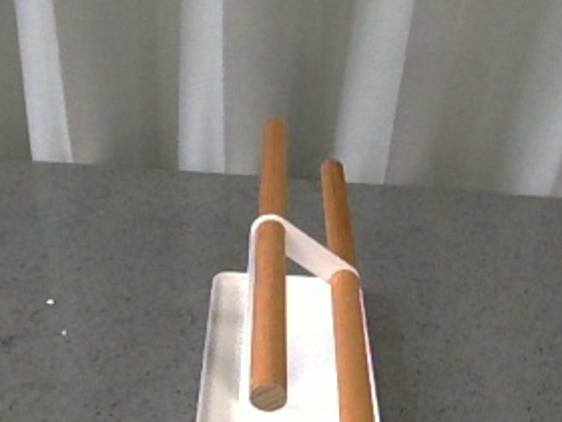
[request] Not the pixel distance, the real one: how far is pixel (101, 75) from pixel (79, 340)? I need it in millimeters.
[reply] 274 mm.
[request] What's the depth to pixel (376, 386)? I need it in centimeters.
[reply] 50.8 cm.
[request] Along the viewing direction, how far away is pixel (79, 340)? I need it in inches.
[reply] 20.5 in.
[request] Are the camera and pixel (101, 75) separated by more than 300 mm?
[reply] Yes.
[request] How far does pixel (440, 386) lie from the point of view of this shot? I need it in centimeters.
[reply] 51.1 cm.
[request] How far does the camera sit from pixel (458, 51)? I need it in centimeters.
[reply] 69.2 cm.
